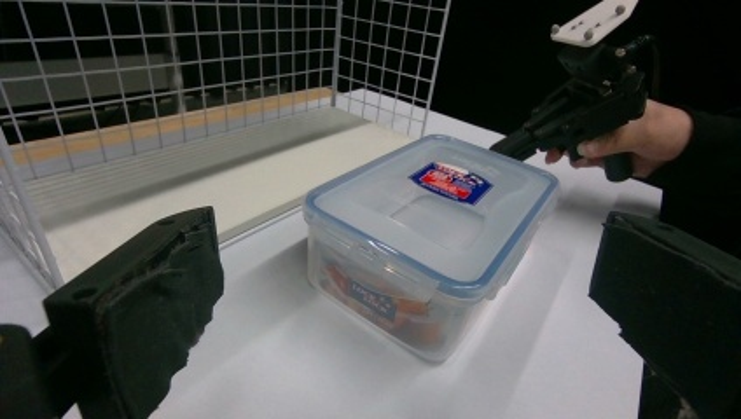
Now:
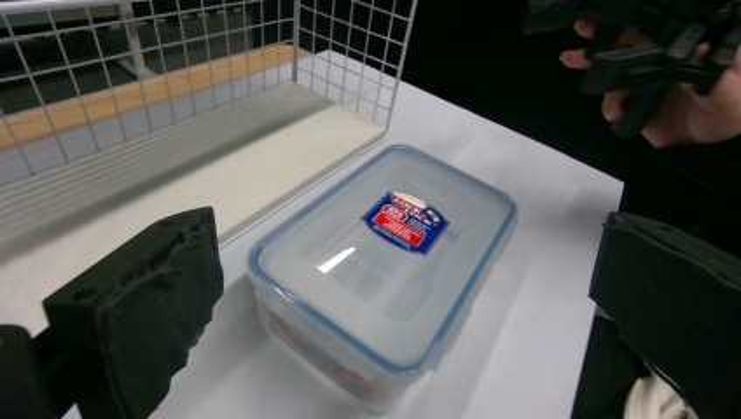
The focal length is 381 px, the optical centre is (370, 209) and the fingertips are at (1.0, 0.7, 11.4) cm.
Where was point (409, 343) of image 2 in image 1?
[467, 266]
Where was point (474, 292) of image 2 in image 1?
[526, 237]
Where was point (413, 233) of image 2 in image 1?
[459, 189]
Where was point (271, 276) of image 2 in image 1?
[328, 212]
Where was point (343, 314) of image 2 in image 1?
[399, 241]
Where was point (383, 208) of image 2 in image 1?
[428, 172]
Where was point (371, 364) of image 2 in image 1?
[428, 280]
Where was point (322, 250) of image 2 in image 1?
[373, 197]
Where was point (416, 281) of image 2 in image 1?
[467, 223]
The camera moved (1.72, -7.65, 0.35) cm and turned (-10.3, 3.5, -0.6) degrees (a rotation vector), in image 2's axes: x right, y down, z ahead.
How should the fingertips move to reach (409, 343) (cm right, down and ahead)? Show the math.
Match in image 1: (467, 266)
Lens distortion: small
With the camera's turn undone = (467, 266) rotated by (10.3, -3.5, 0.6) degrees = (441, 198)
Shift in y = 198 - 343 = -145 px
Pixels from centre = 198 - 209 = -11 px
Depth = (focal length * move down - pixels from centre * move ahead) / shift = (381 * (-7.65) - (-11) * 0.35) / (-145) = (-2914.65 - (-3.85)) / (-145) = -2910.8 / (-145) = 20.1 cm
Right of the camera = (x - centre x) * depth / focal length = (409 - 370) * 20.1 / 381 = 2.1 cm
Down from the camera = (y - centre y) * depth / focal length = (343 - 209) * 20.1 / 381 = 7.1 cm
Offset = (right, down, depth) - fingertips = (2.1, 7.1, 20.1) - (1.0, 0.7, 11.4) = (1.1, 6.4, 8.7) cm
Between the fingers? no
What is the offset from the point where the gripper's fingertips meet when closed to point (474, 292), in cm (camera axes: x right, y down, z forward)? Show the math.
Match in image 1: (526, 237)
Lens distortion: small
With the camera's turn undone = (526, 237) rotated by (10.3, -3.5, 0.6) degrees = (500, 170)
Shift in y = 170 - 292 = -122 px
Pixels from centre = 170 - 209 = -39 px
Depth = (focal length * move down - pixels from centre * move ahead) / shift = (381 * (-7.65) - (-39) * 0.35) / (-122) = (-2914.65 - (-13.65)) / (-122) = -2901 / (-122) = 23.8 cm
Right of the camera = (x - centre x) * depth / focal length = (474 - 370) * 23.8 / 381 = 6.5 cm
Down from the camera = (y - centre y) * depth / focal length = (292 - 209) * 23.8 / 381 = 5.2 cm
Offset = (right, down, depth) - fingertips = (6.5, 5.2, 23.8) - (1.0, 0.7, 11.4) = (5.5, 4.5, 12.4) cm
Between the fingers? no
